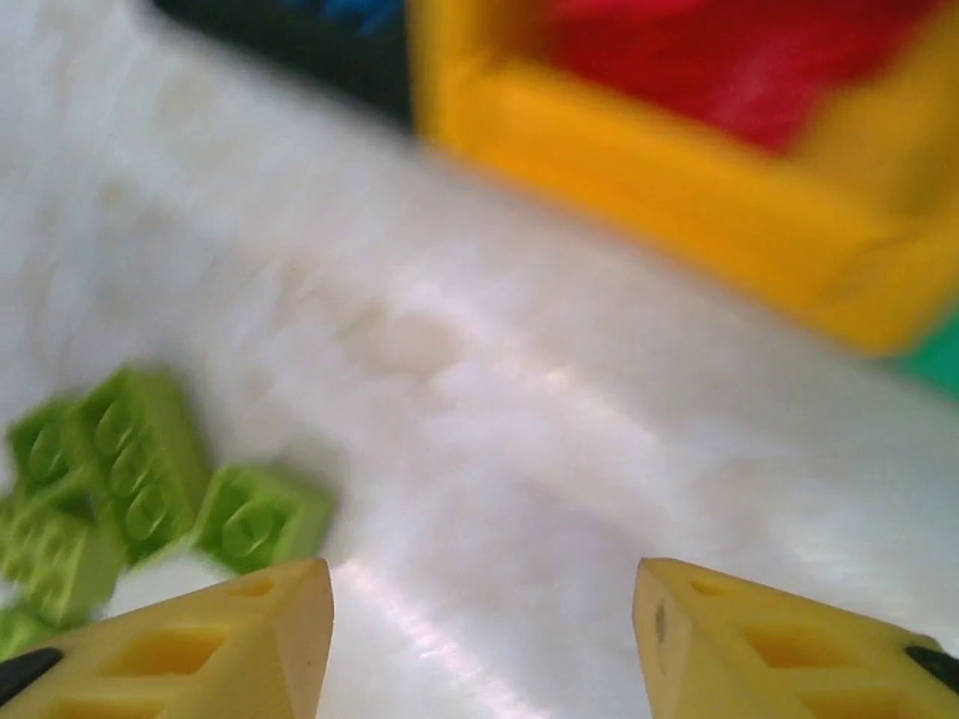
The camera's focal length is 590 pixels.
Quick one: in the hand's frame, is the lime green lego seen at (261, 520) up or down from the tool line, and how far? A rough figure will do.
down: 5 centimetres

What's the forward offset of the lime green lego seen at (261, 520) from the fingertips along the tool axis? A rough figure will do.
7 centimetres

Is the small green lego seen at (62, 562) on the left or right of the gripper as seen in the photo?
left

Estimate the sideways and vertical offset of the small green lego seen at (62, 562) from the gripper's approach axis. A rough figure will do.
left: 15 centimetres and down: 8 centimetres

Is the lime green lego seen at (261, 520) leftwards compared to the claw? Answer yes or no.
yes

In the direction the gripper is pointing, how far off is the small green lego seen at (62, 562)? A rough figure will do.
9 centimetres

